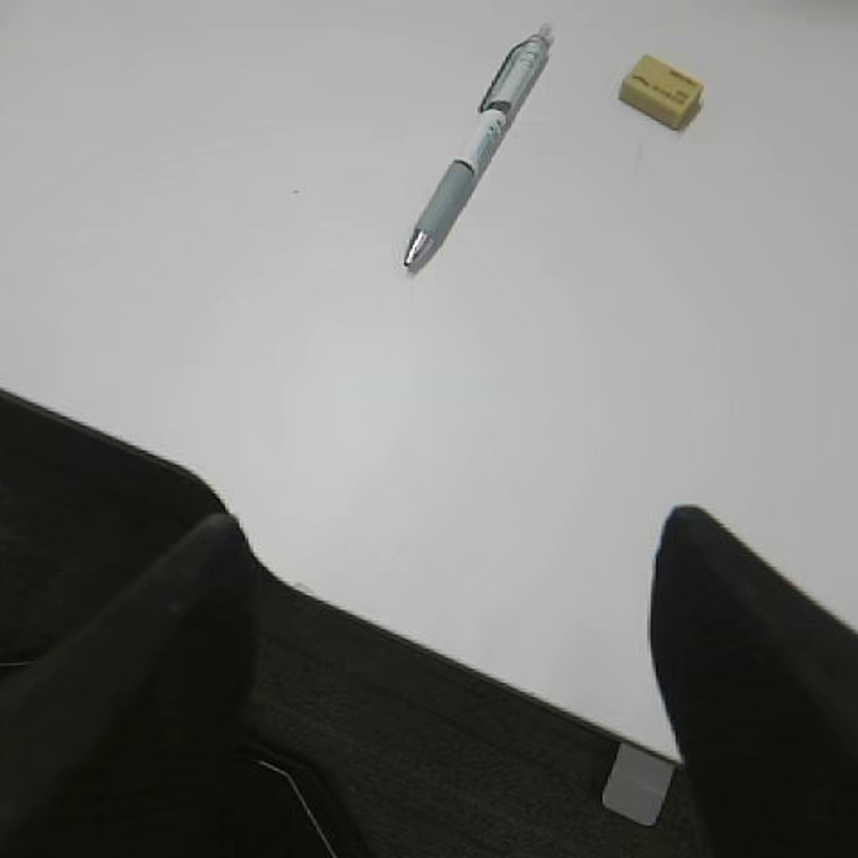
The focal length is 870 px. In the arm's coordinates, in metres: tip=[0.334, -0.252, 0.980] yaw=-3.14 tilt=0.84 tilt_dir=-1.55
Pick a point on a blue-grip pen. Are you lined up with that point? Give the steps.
Blue-grip pen: at (476, 159)
Where the gripper would land if it went straight down: (463, 759)
Offset right in the image ~ 0.008 m
Offset up in the image ~ 0.224 m
Image right, in the arm's axes = (cos(yaw), sin(yaw)) = (cos(-3.14), sin(-3.14)) = (-1.000, -0.002)
Image up, in the arm's axes = (-sin(yaw), cos(yaw)) = (0.002, -1.000)
Move = offset right * image right + offset up * image up = 0.008 * (-1.000, -0.002) + 0.224 * (0.002, -1.000) = (-0.008, -0.224) m
New position = tip + move = (0.334, -0.252) + (-0.008, -0.224) = (0.326, -0.476) m
Distance to move = sqrt((-0.008)**2 + (-0.224)**2) = 0.224 m
Lined up (within 0.02 m)? 0.224 >= 0.02, so no
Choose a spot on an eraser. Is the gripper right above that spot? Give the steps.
Eraser: at (660, 92)
Where the gripper would land if it went straight down: (463, 759)
Offset right in the image ~ 0.092 m
Offset up in the image ~ 0.259 m
Image right, in the arm's axes = (cos(yaw), sin(yaw)) = (cos(-3.14), sin(-3.14)) = (-1.000, -0.002)
Image up, in the arm's axes = (-sin(yaw), cos(yaw)) = (0.002, -1.000)
Move = offset right * image right + offset up * image up = 0.092 * (-1.000, -0.002) + 0.259 * (0.002, -1.000) = (-0.091, -0.259) m
New position = tip + move = (0.334, -0.252) + (-0.091, -0.259) = (0.243, -0.511) m
Distance to move = sqrt((-0.091)**2 + (-0.259)**2) = 0.275 m
Lined up (within 0.02 m)? 0.275 >= 0.02, so no
